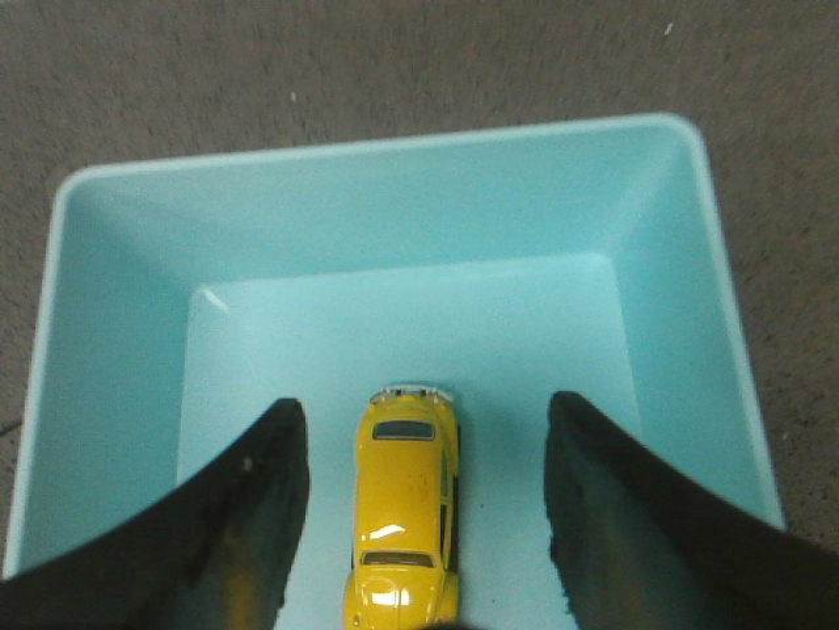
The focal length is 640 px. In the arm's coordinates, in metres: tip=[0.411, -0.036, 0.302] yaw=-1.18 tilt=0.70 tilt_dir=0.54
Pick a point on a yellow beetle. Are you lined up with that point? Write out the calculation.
Yellow beetle: at (403, 519)
Going straight down, the gripper lands at: (452, 494)
Offset right in the image ~ -0.019 m
Offset up in the image ~ -0.009 m
Image right, in the arm's axes = (cos(yaw), sin(yaw)) = (cos(-1.18), sin(-1.18)) = (0.381, -0.925)
Image up, in the arm's axes = (-sin(yaw), cos(yaw)) = (0.925, 0.381)
Move = offset right * image right + offset up * image up = -0.019 * (0.381, -0.925) + (-0.009) * (0.925, 0.381) = (-0.016, 0.014) m
New position = tip + move = (0.411, -0.036) + (-0.016, 0.014) = (0.395, -0.022) m
Length of the move = sqrt((-0.016)**2 + 0.014**2) = 0.021 m
Lined up (within 0.02 m)? 0.021 >= 0.02, so no
